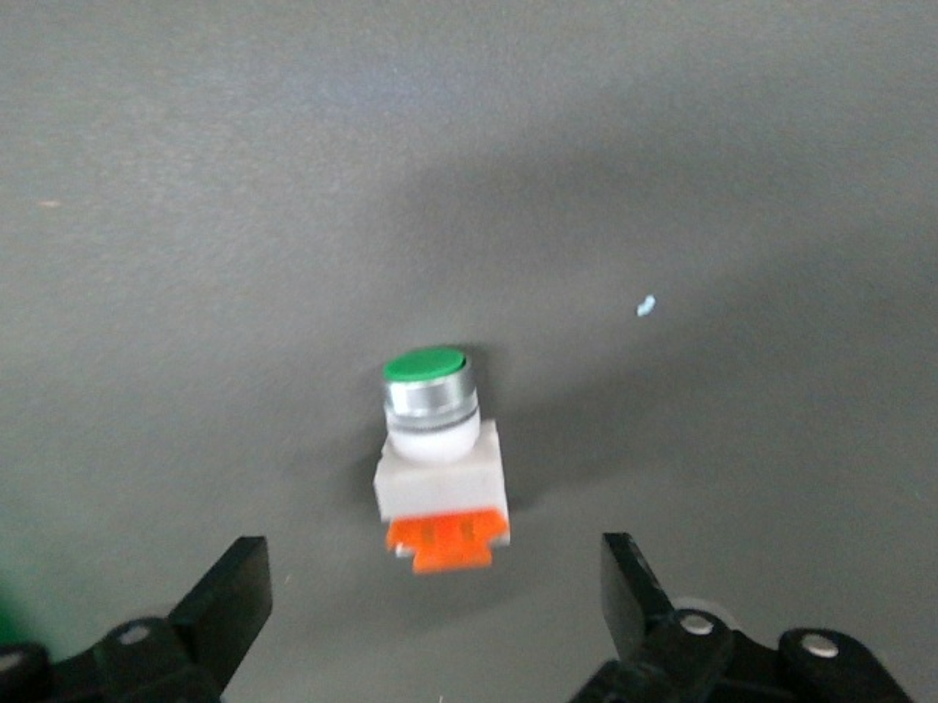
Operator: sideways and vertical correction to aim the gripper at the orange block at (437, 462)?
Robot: Aiming the tool tip at the orange block at (437, 462) without moving forward requires 0.0 cm left and 3.2 cm up.
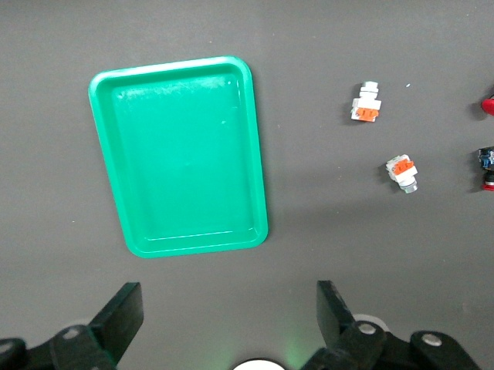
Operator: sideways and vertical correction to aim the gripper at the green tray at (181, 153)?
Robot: Aiming the tool tip at the green tray without moving forward requires 11.0 cm left and 9.1 cm up.
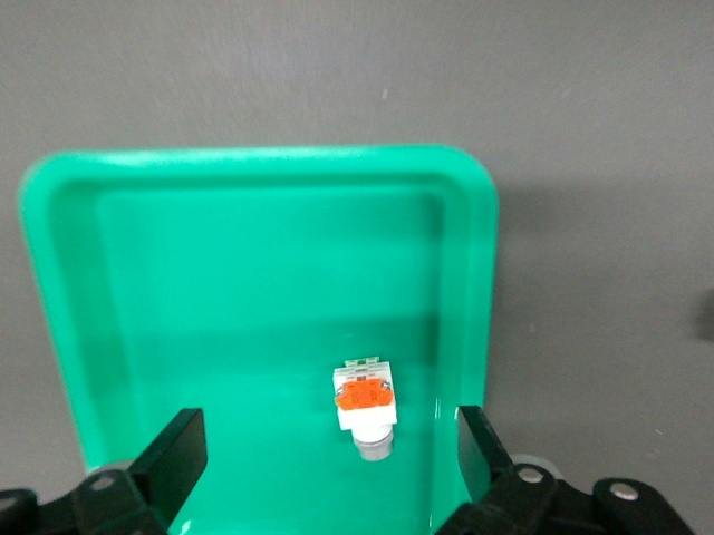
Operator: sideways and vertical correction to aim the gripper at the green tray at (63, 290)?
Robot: Aiming the tool tip at the green tray without moving forward requires 16.4 cm left and 4.4 cm up.
